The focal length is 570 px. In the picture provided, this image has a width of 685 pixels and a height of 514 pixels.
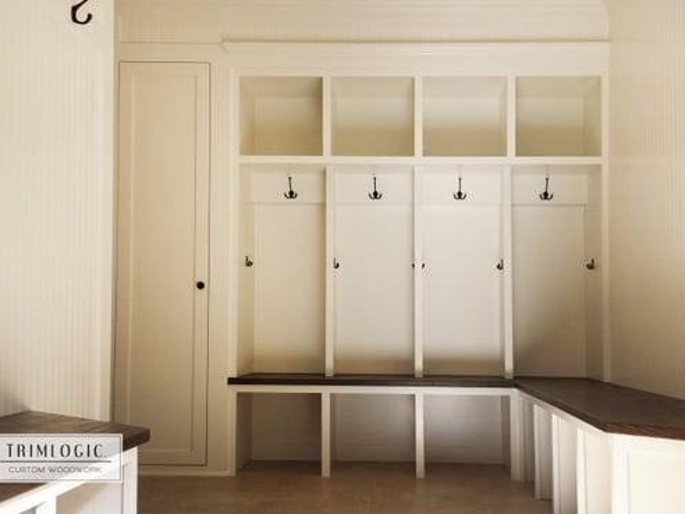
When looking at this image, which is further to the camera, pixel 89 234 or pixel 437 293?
pixel 437 293

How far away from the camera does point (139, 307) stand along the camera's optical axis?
3.44m

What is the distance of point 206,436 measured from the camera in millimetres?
3361

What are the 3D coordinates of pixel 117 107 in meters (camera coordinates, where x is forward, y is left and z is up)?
(3.50, 1.34, 0.89)

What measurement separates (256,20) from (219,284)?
1604 mm

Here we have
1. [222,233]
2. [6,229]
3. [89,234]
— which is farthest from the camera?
[222,233]

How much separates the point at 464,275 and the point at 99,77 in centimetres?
239

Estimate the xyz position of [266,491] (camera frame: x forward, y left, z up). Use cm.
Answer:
(308, 40, -124)

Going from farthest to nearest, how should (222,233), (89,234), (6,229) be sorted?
1. (222,233)
2. (89,234)
3. (6,229)

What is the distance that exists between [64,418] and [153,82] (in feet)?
7.66

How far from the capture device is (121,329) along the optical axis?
344cm

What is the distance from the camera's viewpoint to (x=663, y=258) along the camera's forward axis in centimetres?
265

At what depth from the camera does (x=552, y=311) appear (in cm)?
359

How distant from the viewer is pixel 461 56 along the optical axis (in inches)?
133

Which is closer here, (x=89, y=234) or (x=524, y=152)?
(x=89, y=234)

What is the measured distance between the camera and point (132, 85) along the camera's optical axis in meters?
3.48

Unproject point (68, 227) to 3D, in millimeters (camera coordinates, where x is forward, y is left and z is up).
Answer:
(2010, 932, 100)

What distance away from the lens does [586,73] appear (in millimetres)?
3299

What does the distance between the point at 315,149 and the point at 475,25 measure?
1256 mm

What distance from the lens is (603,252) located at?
10.6ft

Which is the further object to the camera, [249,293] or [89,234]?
[249,293]

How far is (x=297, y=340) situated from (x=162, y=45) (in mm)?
1980

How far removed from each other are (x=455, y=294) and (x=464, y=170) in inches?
31.2
